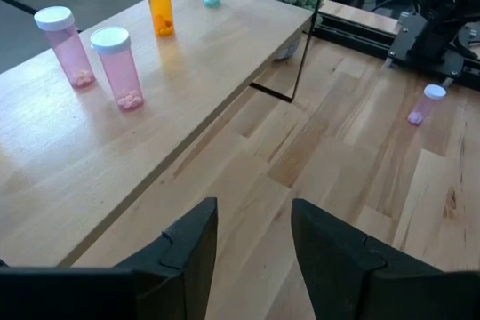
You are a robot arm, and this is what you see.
(1) How far should I advance the hand so its fingertips are level with the orange bottle at [164, 20]? Report lengths in meters.
Solution: about 0.246 m
(2) How far ahead, along the approach direction, is the pink white-capped bottle at [436, 92] from the gripper fingers? Report lengths in meters.
Solution: about 0.324 m
(3) Determine whether the pink white-capped bottle at [436, 92] is positioned to the right of the gripper in the frame. Write 1 for yes and 0 for no.
Solution: 1
(4) How far do the fingertips need to slide left or right to match up with the orange bottle at [164, 20]? Report lengths in meters.
Solution: 0.085 m to the left
(5) How much should the hand move up or down, in its own frame, to line up with the orange bottle at [164, 20]? Report lengths in meters.
Solution: 0.094 m up
